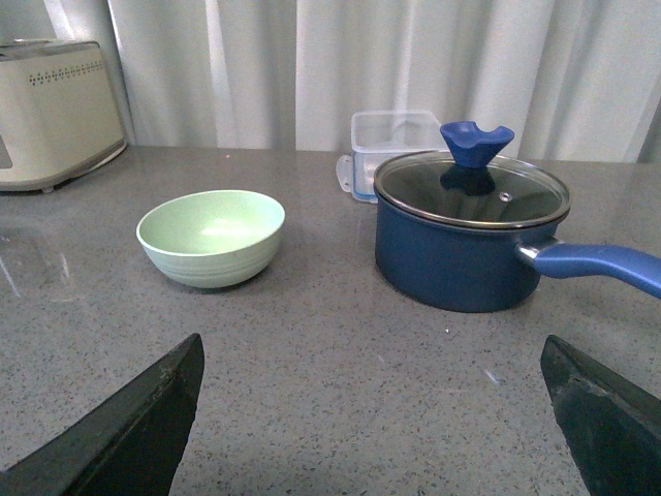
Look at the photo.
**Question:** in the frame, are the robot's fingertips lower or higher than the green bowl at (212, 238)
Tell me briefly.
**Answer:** The robot's fingertips are lower in the frame.

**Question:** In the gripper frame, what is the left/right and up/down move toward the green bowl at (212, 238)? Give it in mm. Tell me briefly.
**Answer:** The gripper should go 133mm to the left and 132mm down.

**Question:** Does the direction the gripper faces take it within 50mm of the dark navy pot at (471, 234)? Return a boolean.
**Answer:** False

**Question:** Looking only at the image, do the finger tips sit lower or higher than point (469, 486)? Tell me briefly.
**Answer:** The finger tips are higher in the image.

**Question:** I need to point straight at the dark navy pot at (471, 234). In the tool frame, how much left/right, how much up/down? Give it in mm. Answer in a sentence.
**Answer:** It's 94mm to the right and 69mm down in the gripper's frame.

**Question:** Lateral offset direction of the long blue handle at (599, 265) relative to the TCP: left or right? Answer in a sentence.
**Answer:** From the hand's current position, the long blue handle at (599, 265) is to the right.

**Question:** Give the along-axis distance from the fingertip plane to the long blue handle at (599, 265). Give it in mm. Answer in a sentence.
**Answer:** The axial distance from the jaws to the long blue handle at (599, 265) is 142mm.

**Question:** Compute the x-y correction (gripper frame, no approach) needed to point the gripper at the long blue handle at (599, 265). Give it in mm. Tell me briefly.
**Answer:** Shift 160mm to the right and 65mm down.

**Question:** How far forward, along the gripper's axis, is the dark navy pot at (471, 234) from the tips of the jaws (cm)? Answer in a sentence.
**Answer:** Ignoring sideways offset, the dark navy pot at (471, 234) is ahead of the fingertips along the gripper's axis by 19.2cm.

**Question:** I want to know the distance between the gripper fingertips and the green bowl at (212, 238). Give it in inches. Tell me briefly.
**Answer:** The green bowl at (212, 238) lies roughly 14.1in from the fingertips.

